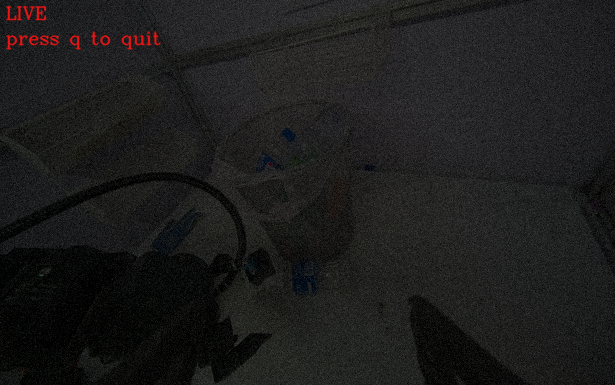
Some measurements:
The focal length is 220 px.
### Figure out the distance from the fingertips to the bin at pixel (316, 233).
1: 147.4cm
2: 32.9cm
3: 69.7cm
2

